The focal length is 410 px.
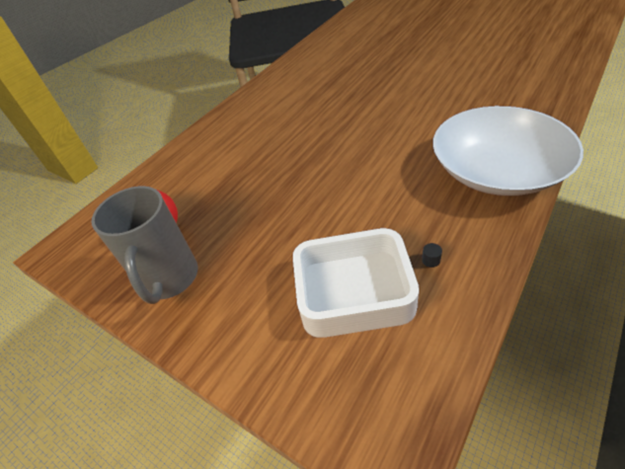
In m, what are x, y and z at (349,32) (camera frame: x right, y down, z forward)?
(0.080, -0.447, 0.912)

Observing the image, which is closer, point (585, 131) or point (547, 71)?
point (547, 71)

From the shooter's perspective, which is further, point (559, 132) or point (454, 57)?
point (454, 57)

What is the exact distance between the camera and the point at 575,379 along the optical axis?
98.4 cm

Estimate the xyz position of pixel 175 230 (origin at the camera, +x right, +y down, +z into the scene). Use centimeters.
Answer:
(-14.9, -0.4, 44.6)

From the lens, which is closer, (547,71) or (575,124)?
(575,124)

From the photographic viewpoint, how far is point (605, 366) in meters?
0.995

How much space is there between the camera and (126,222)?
1.528 feet

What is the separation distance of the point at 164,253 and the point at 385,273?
239 mm

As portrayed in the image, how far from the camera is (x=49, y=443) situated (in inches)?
41.06

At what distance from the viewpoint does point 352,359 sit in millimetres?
398

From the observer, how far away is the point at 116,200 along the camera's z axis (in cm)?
44.4

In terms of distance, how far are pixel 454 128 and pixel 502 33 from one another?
0.390m

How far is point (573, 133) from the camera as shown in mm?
515

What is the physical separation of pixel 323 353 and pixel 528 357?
84.4 cm

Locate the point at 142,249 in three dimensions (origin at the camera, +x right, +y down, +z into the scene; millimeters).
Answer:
(-171, 15, 416)

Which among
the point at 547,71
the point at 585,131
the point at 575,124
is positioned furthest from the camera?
the point at 585,131

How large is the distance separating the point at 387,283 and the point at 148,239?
253 mm

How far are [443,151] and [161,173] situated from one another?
423 millimetres

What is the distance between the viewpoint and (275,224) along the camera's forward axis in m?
0.536

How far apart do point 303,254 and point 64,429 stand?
0.995 m

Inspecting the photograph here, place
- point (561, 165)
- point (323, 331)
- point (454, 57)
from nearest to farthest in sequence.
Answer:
1. point (323, 331)
2. point (561, 165)
3. point (454, 57)

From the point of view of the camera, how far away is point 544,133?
1.800 ft
